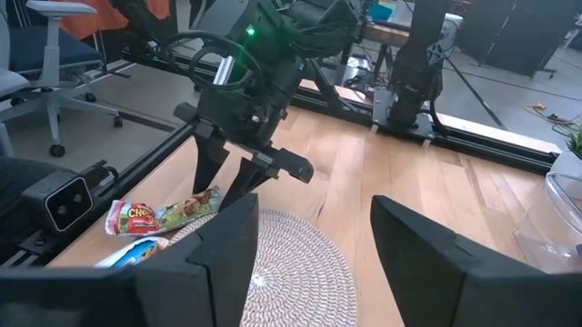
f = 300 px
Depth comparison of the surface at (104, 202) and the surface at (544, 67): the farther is the surface at (544, 67).
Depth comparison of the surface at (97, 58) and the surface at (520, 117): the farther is the surface at (520, 117).
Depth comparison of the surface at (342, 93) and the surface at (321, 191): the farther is the surface at (342, 93).
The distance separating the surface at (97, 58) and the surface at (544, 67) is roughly 5.9 m.
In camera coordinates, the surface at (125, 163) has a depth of 1.6 m.
